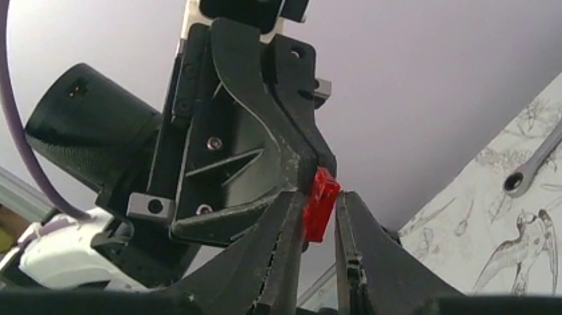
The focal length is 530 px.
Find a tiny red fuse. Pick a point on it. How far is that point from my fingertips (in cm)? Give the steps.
Where the fingertips would meet: pixel (303, 204), depth ~ 14.9 cm
Tiny red fuse: pixel (326, 188), depth ~ 14.3 cm
Forward = object depth - fingertip depth = 14.3 - 14.9 = -0.6 cm
Right of the fingertips ~ 0.7 cm
Down from the fingertips ~ -0.5 cm
Distance = sqrt(forward**2 + right**2 + down**2) = sqrt((-0.6)**2 + 0.7**2 + (-0.5)**2) = 1.0 cm
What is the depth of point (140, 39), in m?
0.679
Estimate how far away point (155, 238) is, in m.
0.334
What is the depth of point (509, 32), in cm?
68.3
